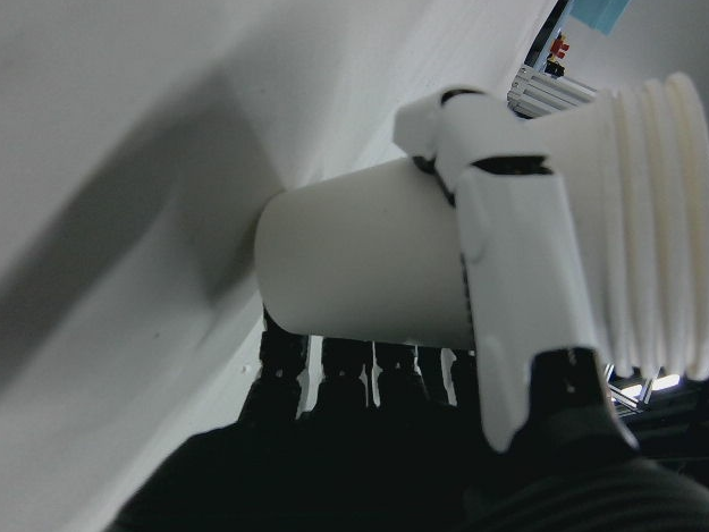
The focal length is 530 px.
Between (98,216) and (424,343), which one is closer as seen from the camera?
(98,216)

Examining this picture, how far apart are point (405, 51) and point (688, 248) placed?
17.7 cm

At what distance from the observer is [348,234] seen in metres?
0.137

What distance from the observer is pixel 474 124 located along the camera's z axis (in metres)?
0.099

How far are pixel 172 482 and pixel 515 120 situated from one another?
0.308 feet

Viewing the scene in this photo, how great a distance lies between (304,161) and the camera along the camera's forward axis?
7.75 inches

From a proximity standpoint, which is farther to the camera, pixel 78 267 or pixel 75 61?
pixel 78 267

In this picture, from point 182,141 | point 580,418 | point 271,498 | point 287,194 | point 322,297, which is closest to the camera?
point 580,418

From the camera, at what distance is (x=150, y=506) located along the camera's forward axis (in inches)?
3.64

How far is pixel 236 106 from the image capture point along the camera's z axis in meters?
0.136

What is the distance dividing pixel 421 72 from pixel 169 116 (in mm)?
205

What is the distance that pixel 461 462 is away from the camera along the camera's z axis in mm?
97

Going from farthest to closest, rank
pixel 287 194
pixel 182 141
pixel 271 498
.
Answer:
pixel 287 194 > pixel 182 141 > pixel 271 498

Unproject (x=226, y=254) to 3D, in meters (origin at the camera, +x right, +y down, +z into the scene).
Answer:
(-0.043, -0.004, 0.175)

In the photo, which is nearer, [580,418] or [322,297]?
[580,418]

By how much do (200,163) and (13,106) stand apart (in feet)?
0.183

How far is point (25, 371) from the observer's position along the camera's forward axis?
112 mm

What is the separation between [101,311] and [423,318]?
0.078 m

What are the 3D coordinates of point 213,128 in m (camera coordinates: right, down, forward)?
(-0.035, -0.034, 0.132)

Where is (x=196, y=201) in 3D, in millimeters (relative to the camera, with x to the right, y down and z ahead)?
(-42, -17, 142)

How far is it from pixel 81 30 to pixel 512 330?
8.2cm

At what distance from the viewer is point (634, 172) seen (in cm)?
10.2

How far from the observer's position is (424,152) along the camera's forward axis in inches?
4.68
